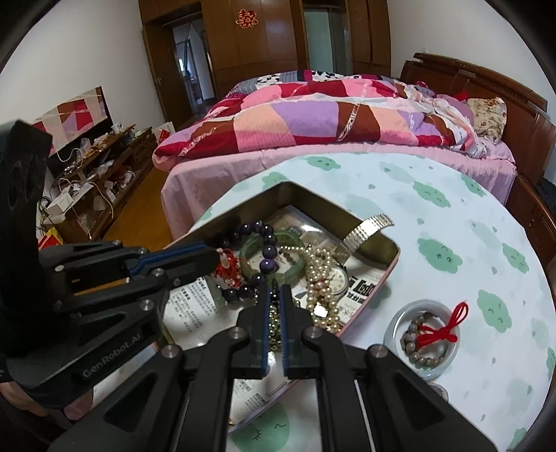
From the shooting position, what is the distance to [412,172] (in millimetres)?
298

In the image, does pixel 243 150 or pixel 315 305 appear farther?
pixel 243 150

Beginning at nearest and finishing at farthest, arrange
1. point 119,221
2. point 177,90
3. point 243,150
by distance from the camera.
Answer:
point 243,150, point 119,221, point 177,90

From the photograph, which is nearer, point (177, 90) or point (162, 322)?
point (162, 322)

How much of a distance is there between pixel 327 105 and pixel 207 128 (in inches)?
19.41

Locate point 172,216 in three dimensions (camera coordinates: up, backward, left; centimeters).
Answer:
(9.1, -83.7, 42.1)

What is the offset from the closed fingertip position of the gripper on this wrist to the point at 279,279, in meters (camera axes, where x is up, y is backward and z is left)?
(0.000, -0.054, -0.006)

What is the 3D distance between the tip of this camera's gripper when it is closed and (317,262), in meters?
0.075

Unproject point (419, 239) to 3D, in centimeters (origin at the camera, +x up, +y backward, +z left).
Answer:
(-0.2, -21.4, -17.9)

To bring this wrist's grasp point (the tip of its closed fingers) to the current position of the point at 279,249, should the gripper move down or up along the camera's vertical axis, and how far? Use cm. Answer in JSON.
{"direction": "up", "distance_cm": 2.4}

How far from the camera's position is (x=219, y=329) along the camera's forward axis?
6.60 inches

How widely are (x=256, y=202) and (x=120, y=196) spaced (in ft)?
5.808

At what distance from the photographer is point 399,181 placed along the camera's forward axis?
0.940ft

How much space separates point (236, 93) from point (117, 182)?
1.249 meters

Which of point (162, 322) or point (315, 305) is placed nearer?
point (162, 322)

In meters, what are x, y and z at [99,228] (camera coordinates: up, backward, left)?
(0.068, -1.200, 1.273)

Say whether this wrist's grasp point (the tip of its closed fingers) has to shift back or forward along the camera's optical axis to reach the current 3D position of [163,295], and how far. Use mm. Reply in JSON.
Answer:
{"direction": "back", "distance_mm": 34}

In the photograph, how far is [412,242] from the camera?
21.2 centimetres

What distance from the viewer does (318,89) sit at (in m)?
0.839

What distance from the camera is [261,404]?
0.121m

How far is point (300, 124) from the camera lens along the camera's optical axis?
69.3 centimetres

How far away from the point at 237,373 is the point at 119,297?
0.064 m

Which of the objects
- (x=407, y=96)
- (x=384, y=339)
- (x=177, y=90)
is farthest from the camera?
(x=177, y=90)

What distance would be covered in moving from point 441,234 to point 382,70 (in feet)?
11.274

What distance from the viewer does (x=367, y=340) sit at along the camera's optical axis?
6.01 inches

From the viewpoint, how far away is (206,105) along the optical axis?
3.569 m

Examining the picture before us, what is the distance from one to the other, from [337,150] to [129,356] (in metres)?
0.791
